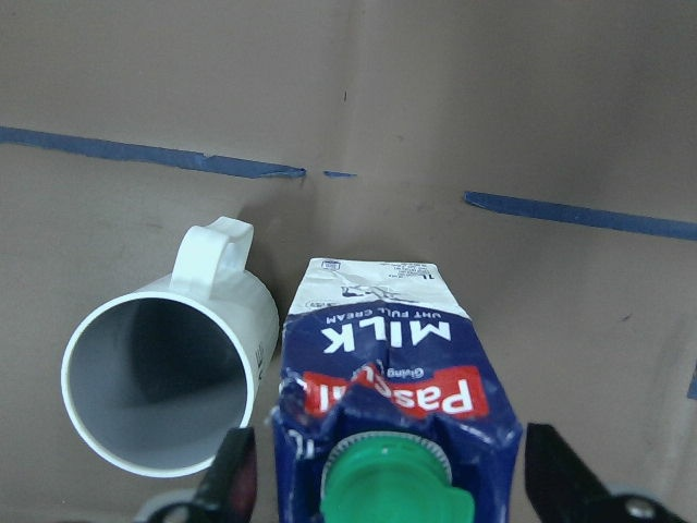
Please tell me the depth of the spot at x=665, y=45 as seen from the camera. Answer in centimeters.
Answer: The camera sees the spot at x=665, y=45 at a depth of 28.5 centimeters.
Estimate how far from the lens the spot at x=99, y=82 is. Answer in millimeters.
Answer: The z-distance from the camera to the spot at x=99, y=82 is 289 millimeters.
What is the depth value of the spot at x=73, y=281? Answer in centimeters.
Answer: The camera is separated from the spot at x=73, y=281 by 31.1 centimeters.
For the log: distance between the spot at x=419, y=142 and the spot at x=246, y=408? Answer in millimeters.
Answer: The vector from the spot at x=419, y=142 to the spot at x=246, y=408 has a length of 176 millimeters.
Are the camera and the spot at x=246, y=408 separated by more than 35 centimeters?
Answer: no
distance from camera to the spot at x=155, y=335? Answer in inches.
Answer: The spot at x=155, y=335 lies at roughly 11.2 inches from the camera.
